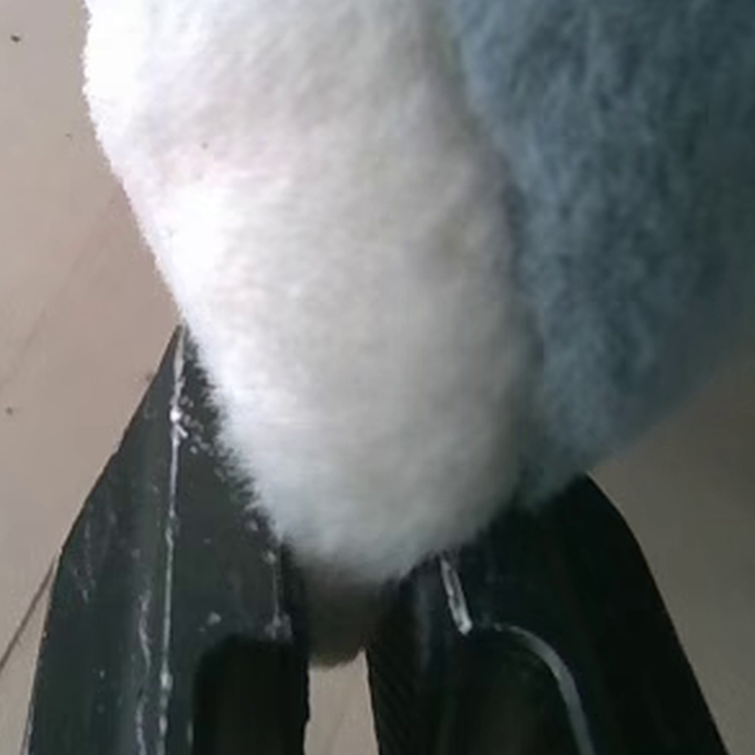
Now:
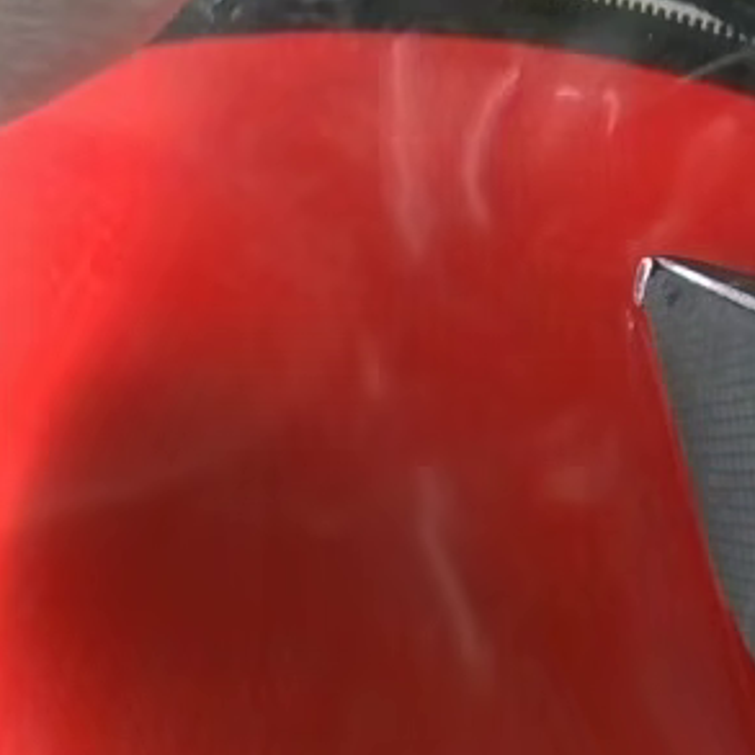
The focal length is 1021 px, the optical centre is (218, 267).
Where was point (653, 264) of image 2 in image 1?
out of view
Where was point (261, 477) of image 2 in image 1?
out of view
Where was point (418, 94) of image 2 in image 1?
out of view
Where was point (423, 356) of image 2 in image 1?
out of view
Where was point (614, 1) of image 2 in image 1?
out of view
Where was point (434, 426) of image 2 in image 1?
out of view
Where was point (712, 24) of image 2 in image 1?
out of view
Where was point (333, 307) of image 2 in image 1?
out of view
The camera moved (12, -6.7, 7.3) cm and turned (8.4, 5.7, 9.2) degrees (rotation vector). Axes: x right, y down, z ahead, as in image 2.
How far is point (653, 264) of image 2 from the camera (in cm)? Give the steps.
Match in image 1: out of view, so can't triangulate
Depth by eye ≈ 10.1 cm
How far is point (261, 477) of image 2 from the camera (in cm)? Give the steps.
Match in image 1: out of view, so can't triangulate
Depth by eye ≈ 10.5 cm
